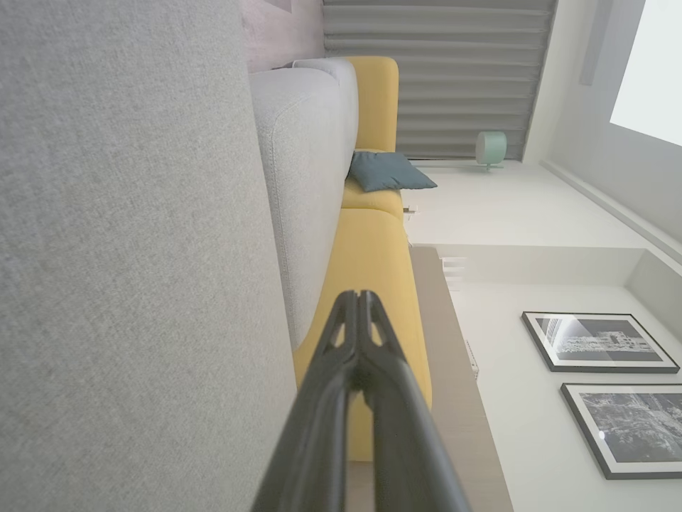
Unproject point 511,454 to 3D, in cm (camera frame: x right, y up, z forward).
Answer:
(63.9, -74.4, 122.4)

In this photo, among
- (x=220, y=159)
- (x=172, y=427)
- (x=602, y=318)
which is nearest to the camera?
(x=172, y=427)

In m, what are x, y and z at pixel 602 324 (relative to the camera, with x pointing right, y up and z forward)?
(1.424, -0.373, 1.790)

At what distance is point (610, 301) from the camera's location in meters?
1.998

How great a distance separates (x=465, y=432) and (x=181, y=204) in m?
1.096

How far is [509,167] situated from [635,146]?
1.199 metres

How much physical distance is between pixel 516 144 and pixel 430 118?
0.989 m

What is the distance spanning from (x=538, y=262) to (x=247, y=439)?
7.269ft

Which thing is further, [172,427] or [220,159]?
[220,159]

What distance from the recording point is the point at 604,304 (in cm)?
197.6

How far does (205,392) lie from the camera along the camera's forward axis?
257 mm

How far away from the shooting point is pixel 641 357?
1574 millimetres

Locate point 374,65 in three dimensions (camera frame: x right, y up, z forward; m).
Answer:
(0.250, 1.424, 2.636)

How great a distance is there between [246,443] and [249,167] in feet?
0.897

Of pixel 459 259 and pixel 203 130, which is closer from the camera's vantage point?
pixel 203 130

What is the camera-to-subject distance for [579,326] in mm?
1782

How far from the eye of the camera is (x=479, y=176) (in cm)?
329.8

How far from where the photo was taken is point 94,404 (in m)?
0.162

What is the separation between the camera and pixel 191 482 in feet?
0.783

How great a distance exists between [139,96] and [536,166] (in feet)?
13.552

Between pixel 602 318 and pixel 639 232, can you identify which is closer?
pixel 602 318

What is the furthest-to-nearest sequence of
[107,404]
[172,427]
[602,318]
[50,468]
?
[602,318] → [172,427] → [107,404] → [50,468]

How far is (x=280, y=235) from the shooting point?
660 millimetres
